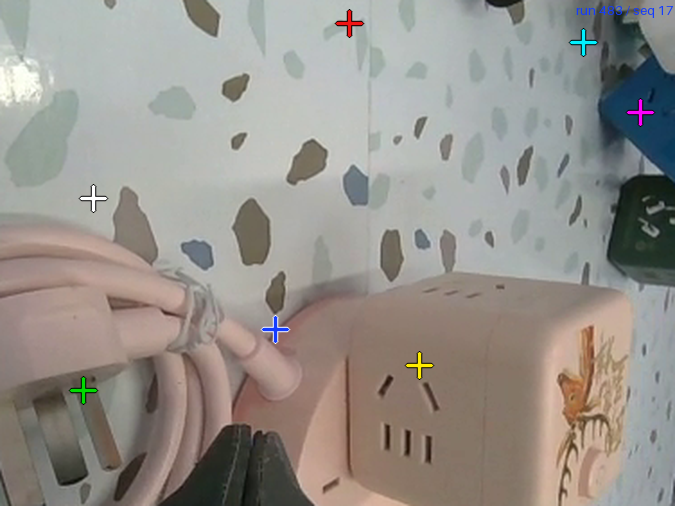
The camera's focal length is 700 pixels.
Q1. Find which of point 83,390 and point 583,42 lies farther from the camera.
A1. Point 583,42

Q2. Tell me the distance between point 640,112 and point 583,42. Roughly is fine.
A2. 49 mm

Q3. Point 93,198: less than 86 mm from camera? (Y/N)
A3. N

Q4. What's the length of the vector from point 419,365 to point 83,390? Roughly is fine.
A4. 80 mm

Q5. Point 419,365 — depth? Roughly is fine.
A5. 173 mm

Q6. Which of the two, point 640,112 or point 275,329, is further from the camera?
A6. Point 640,112

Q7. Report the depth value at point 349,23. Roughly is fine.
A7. 225 mm

